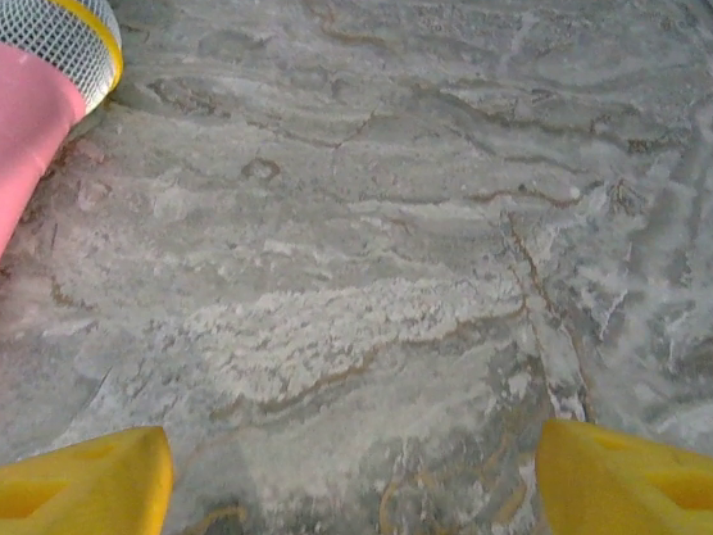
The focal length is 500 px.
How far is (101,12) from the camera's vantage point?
178mm

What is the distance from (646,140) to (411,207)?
0.115 meters

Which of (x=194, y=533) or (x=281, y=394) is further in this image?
(x=281, y=394)

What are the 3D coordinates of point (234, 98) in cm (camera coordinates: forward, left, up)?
(21.2, 5.3, 7.3)

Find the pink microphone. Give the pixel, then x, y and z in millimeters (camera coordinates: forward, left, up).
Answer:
[0, 168], at (149, 109, 30)

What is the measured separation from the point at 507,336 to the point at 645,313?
52mm

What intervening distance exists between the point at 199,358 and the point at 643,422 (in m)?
0.138

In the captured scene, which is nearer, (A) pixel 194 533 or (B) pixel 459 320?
(A) pixel 194 533

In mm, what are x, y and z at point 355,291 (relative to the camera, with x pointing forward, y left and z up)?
(170, 0, -8)

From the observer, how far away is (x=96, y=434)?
0.463 ft

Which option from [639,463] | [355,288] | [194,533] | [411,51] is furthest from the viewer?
[411,51]

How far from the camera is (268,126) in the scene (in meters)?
0.205

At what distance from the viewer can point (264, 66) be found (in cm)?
22.3

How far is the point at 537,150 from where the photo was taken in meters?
0.210

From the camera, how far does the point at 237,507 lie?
0.135m

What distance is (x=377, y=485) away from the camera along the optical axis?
141mm

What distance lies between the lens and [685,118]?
0.748 ft

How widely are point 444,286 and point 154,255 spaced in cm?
10.0
